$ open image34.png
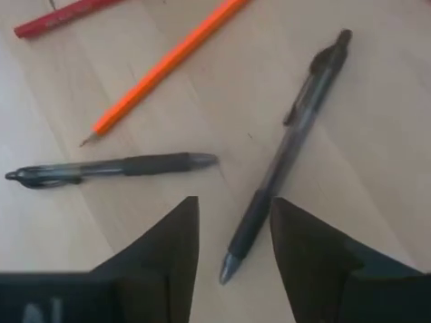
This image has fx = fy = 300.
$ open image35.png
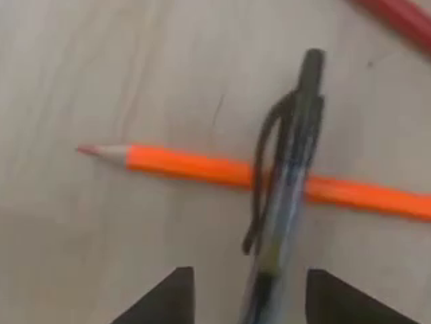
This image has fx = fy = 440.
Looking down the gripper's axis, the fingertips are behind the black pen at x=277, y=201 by 2.4 cm.
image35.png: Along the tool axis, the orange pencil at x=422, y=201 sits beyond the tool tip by 2.4 cm.
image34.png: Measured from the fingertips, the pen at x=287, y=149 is 5.3 cm away.
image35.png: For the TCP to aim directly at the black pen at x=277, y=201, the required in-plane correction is 0.9 cm right and 1.9 cm up.
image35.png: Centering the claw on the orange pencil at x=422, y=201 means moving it 5.1 cm right and 1.9 cm up.
